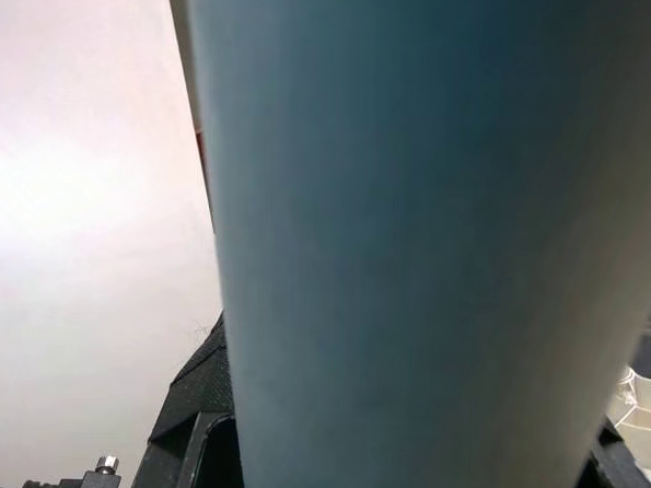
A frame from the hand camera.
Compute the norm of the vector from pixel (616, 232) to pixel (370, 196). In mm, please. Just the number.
29
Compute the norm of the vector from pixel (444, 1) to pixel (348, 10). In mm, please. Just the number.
10
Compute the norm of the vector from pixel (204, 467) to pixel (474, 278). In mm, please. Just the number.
44
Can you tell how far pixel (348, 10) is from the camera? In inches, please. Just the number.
1.8
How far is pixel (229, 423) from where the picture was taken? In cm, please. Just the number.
6.5
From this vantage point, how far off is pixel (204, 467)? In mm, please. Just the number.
61
